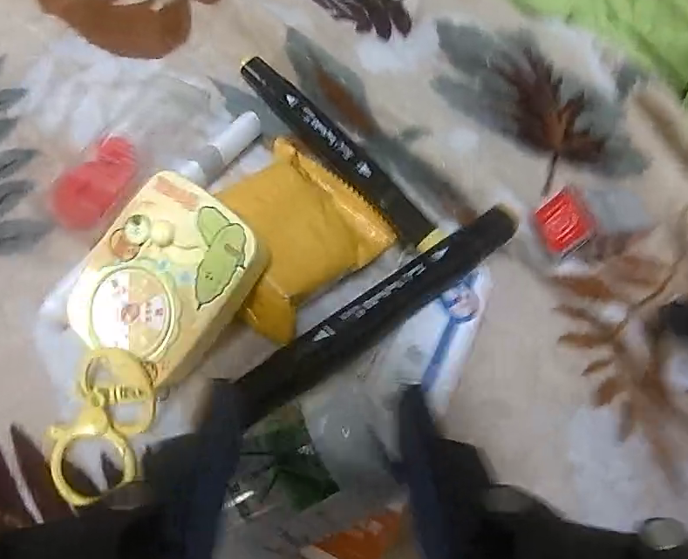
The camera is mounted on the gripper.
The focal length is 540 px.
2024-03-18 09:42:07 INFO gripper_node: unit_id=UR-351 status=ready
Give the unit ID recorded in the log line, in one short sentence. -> The unit ID in the log line is UR-351.
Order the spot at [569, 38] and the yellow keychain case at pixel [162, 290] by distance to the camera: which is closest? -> yellow keychain case at pixel [162, 290]
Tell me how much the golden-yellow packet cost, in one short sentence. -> I can't tell what the packet cost from a photo.
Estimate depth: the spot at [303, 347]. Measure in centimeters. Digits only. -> 17.8
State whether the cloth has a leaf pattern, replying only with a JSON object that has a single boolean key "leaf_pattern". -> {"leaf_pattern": true}
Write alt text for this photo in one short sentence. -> A robot gripper hovers over markers, a golden packet and other small items on a leaf-patterned cloth.
